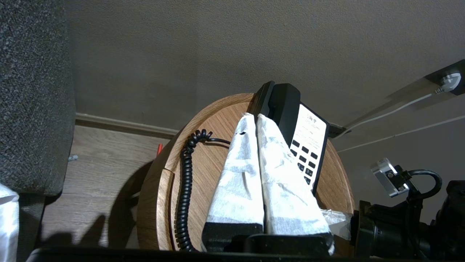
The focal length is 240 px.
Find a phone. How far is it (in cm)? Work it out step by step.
Position in the image: (304, 128)
Edges: (263, 85), (322, 161)
Apparent size = sqrt((322 - 263)**2 + (161 - 85)**2) = 96 px
Actual size ~ 16.8 cm
Depth = focal length * actual size / apparent size = 240 * 16.8 / 96 = 42.0 cm
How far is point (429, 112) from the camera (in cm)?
78.1
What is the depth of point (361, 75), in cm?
56.1
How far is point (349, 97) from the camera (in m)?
0.661
